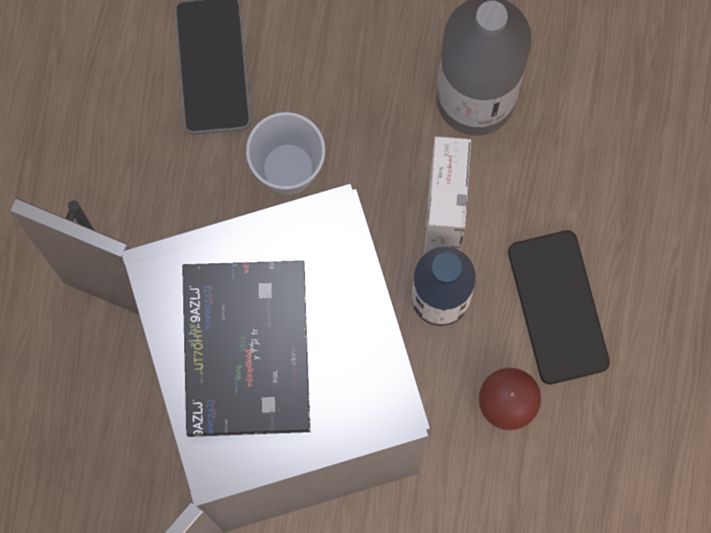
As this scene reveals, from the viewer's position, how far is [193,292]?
2.02 m

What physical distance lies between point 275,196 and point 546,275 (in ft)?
1.01

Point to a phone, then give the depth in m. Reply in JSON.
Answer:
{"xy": [212, 66], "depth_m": 2.474}

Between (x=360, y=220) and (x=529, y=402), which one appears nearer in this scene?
(x=360, y=220)

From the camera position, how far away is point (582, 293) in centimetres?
242.7

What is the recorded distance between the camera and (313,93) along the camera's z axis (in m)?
2.48

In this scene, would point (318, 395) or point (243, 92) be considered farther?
point (243, 92)

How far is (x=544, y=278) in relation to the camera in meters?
2.43

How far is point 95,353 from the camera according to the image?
2.43 metres

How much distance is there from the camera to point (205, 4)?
248.7 centimetres

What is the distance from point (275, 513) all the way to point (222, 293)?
398mm

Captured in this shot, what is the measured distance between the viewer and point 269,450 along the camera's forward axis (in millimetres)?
2015

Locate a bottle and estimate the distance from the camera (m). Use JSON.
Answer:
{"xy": [443, 285], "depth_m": 2.276}

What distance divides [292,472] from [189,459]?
9.3 cm

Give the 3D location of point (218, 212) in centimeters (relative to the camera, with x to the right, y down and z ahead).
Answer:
(-15.0, -5.9, 245.3)

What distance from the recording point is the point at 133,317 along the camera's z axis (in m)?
2.43

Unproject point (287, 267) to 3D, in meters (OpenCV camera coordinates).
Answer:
(-0.061, 0.001, 2.024)

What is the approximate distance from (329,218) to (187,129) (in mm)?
451
